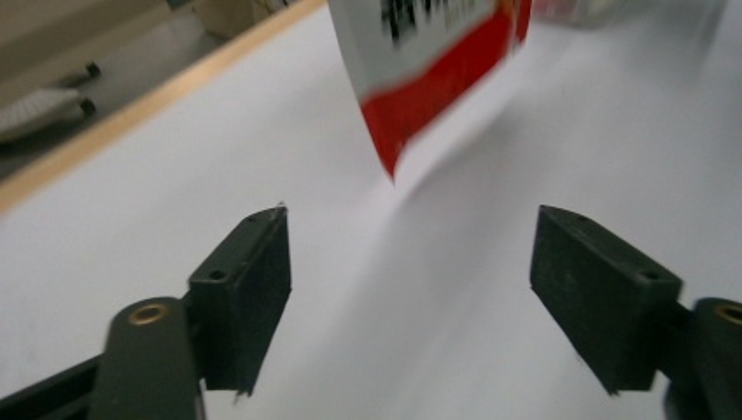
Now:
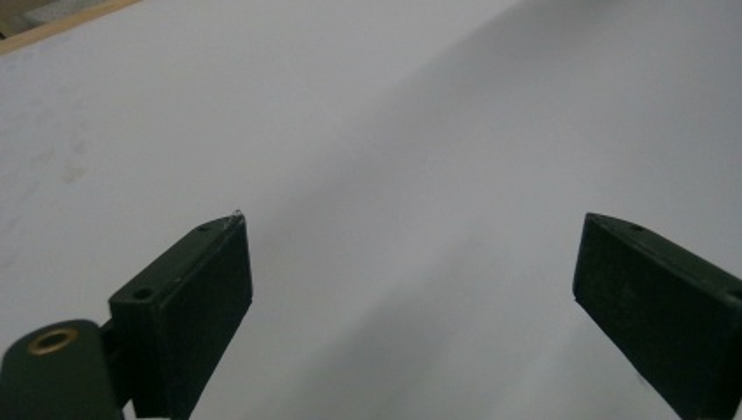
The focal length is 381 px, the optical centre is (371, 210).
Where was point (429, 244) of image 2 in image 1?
[357, 403]
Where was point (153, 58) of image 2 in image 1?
[89, 235]
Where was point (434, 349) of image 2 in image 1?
out of view
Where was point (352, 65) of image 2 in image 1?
hidden
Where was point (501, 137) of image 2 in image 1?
[406, 277]
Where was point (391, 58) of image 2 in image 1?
[307, 203]
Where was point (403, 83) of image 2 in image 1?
[320, 230]
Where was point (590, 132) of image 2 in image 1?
[478, 259]
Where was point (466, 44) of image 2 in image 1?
[370, 178]
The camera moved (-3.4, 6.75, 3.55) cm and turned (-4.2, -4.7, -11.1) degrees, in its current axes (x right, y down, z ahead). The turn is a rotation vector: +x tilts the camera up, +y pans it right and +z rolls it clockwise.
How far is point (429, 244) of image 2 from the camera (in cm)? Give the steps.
Same point in image 1: (357, 403)
Lens distortion: small
Without the rotation = (357, 403) rotated by (4.2, 4.7, 11.1) degrees = (355, 366)
Shift in y = 366 - 244 = 122 px
Pixels from centre = 366 - 210 = 156 px
Depth = (focal length · move down - pixels from centre · move ahead) / shift = (381 · 6.75 - 156 · 3.55) / 122 = (2571.75 - 553.8) / 122 = 2017.95 / 122 = 16.5 cm
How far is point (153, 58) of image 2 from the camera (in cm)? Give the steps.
Same point in image 1: (89, 235)
Lens distortion: small
Without the rotation = (89, 235) rotated by (4.2, 4.7, 11.1) degrees = (137, 158)
Shift in y = 158 - 58 = 100 px
Pixels from centre = 158 - 210 = -52 px
Depth = (focal length · move down - pixels from centre · move ahead) / shift = (381 · 6.75 - (-52) · 3.55) / 100 = (2571.75 - (-184.6)) / 100 = 2756.35 / 100 = 27.6 cm
